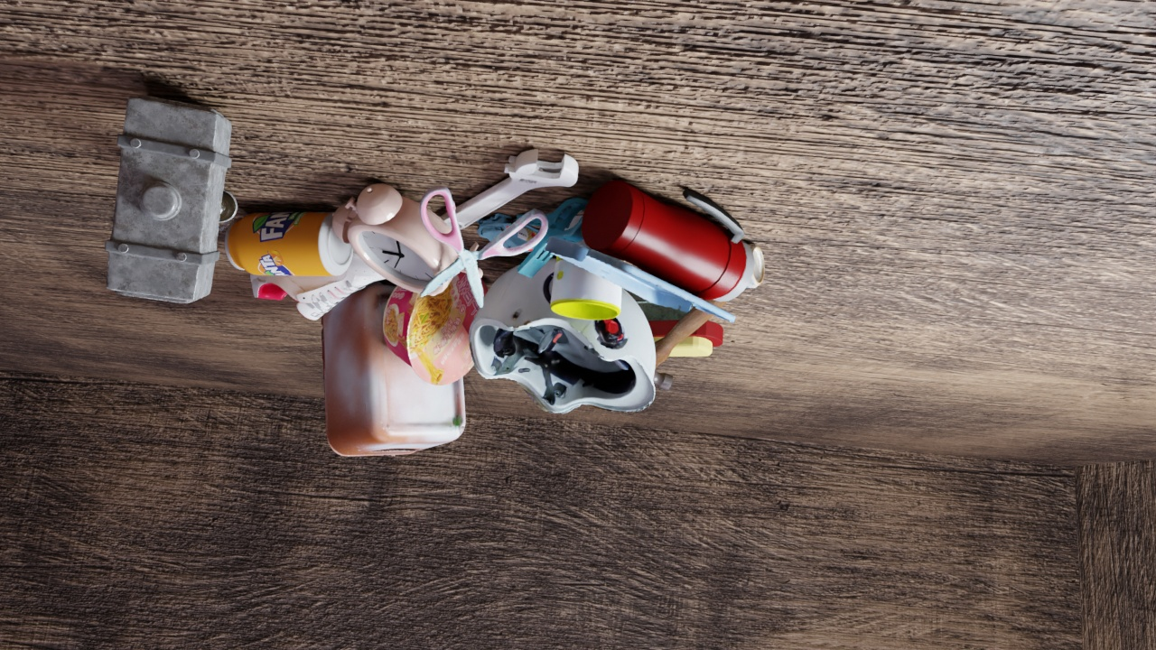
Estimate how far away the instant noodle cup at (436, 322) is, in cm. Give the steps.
Opposite edges: (456, 274), (456, 381)
Actual size ~ 15.8 cm
Size in pixels = 381 - 274 = 107 px
Focal length ~ 830 px
Depth = focal length * actual size / size in pixels = 830 * 15.8 / 107 = 122.6 cm
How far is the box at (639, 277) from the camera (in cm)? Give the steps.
Opposite edges: (554, 238), (731, 322)
Actual size ~ 21.0 cm
Size in pixels = sqrt((731 - 554)**2 + (322 - 238)**2) = 196 px
Depth = focal length * actual size / size in pixels = 830 * 21.0 / 196 = 88.9 cm
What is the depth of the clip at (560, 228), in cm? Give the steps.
Opposite edges: (576, 197), (530, 278)
Actual size ~ 10.4 cm
Size in pixels = sqrt((576 - 530)**2 + (278 - 197)**2) = 93 px
Depth = focal length * actual size / size in pixels = 830 * 10.4 / 93 = 92.8 cm
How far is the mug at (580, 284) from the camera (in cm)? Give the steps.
Opposite edges: (549, 289), (622, 289)
Actual size ~ 8.6 cm
Size in pixels = 622 - 549 = 73 px
Depth = focal length * actual size / size in pixels = 830 * 8.6 / 73 = 97.8 cm
